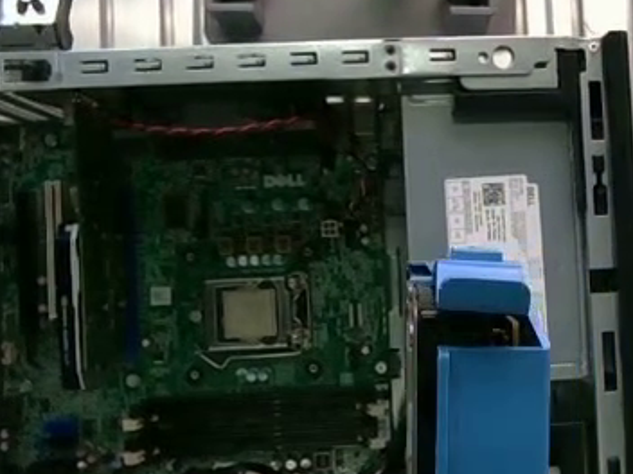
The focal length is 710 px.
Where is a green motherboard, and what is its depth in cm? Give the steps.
Pixel: (198, 280)
Endpoints: (2, 307), (392, 302)
Size in pixels = √((392 − 2)² + (307 − 302)²) = 390 px
Real size ≈ 24.5 cm
Depth = focal length × real size / size in pixels = 710 × 24.5 / 390 = 44.6 cm
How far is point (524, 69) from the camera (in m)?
0.310
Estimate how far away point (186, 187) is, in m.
0.452
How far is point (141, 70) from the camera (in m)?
0.300
